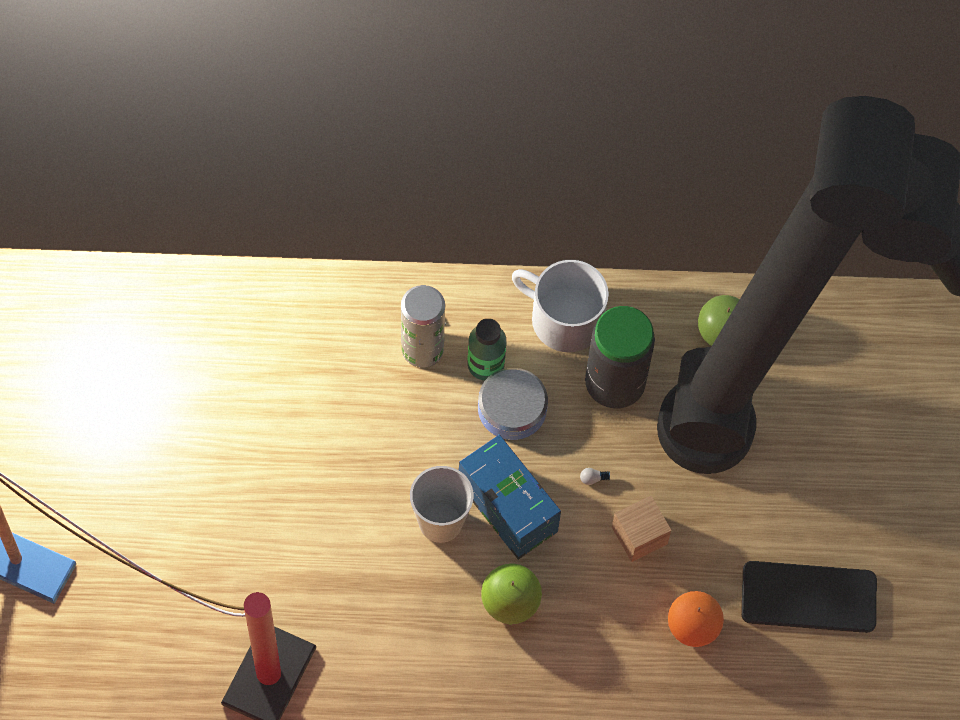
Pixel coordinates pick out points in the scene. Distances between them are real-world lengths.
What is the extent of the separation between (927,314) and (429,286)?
64.2cm

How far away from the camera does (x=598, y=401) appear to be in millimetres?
3129

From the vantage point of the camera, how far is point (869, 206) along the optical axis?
2.445 meters

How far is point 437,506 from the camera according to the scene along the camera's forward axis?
307.5 cm

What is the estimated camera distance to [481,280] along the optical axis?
3204mm

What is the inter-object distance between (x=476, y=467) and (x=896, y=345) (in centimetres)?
56.8

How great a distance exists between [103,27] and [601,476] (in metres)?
0.858

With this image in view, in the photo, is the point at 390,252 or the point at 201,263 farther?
the point at 390,252

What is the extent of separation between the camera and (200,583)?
3032 millimetres

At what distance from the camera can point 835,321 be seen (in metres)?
3.194

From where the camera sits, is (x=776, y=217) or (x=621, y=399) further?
(x=776, y=217)

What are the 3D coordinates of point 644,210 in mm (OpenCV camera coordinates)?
(237, -215, 3663)

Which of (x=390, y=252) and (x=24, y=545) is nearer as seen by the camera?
(x=24, y=545)

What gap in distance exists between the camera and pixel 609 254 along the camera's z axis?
3.795 m

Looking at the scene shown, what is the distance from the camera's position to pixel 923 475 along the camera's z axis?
10.210 feet

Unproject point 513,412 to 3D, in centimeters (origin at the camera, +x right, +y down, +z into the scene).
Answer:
(4.1, 6.4, 309.4)

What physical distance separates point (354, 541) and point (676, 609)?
1.299 ft
